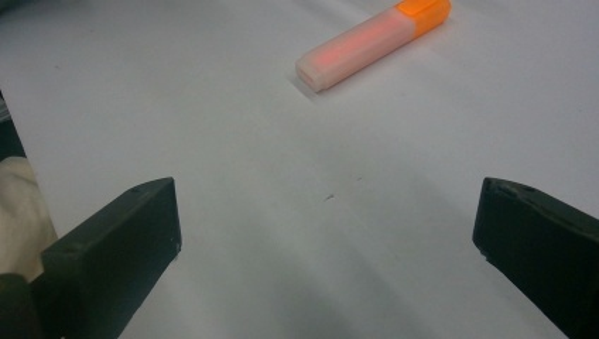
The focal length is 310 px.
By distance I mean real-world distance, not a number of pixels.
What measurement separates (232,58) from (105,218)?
0.554 ft

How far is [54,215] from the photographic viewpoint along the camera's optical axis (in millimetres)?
162

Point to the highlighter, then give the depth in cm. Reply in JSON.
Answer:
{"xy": [375, 43], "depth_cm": 19.1}

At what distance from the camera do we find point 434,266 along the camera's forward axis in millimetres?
136

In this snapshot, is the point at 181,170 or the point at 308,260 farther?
the point at 181,170

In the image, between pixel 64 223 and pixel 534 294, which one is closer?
pixel 534 294

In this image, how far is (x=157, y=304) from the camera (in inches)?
5.36

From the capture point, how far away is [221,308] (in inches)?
5.25

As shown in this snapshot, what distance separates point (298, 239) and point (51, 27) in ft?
0.882

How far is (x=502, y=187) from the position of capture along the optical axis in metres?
0.078

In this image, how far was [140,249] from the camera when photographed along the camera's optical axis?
74 mm

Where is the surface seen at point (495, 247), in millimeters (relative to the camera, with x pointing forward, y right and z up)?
(81, 52, -21)

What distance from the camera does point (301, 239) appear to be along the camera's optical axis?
0.480ft

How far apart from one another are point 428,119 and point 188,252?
147 millimetres

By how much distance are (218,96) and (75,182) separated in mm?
95

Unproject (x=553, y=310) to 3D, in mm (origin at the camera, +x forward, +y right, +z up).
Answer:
(67, 56, -31)

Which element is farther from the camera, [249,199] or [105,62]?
[105,62]

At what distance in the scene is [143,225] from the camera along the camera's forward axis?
0.075 meters
